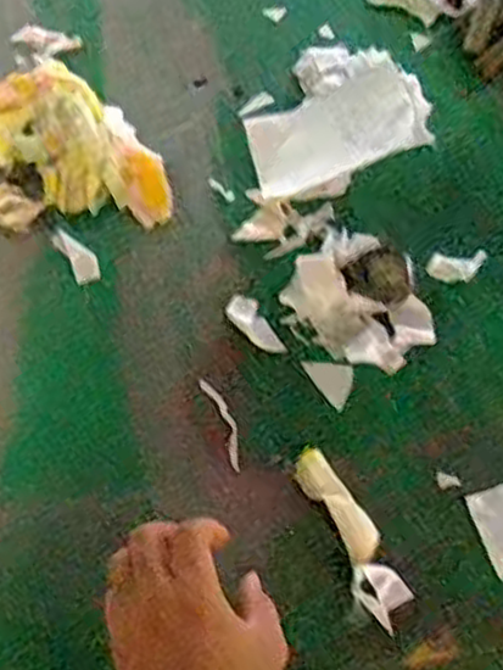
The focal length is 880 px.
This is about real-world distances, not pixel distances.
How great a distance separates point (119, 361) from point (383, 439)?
0.226 meters

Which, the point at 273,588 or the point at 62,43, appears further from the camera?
the point at 62,43

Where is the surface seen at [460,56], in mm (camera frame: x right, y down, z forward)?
(201, -266, 860)

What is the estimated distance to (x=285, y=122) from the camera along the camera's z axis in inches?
32.63

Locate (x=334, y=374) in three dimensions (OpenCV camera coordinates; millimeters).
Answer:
(66, 32, 697)

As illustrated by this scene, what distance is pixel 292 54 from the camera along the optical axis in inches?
35.18

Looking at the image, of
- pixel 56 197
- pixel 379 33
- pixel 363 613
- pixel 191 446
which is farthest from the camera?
pixel 379 33

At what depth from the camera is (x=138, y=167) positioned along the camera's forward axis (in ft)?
2.641

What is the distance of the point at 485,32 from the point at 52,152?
423mm

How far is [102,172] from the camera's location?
0.799 metres

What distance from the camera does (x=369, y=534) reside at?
0.629m

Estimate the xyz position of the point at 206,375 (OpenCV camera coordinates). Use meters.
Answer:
(-0.037, 0.034, 0.713)

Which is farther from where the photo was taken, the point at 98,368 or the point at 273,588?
the point at 98,368

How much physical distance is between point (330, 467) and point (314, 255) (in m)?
0.187

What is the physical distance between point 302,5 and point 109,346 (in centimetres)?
43.6

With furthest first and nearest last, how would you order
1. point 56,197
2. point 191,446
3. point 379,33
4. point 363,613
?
1. point 379,33
2. point 56,197
3. point 191,446
4. point 363,613

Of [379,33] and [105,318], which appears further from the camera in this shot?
[379,33]

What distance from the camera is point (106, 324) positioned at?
74.5 cm

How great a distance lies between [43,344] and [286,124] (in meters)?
0.304

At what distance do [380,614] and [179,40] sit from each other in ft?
2.036

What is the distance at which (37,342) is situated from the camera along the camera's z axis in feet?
2.432

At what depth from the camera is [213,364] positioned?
71.8 cm

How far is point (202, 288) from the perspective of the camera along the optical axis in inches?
29.82
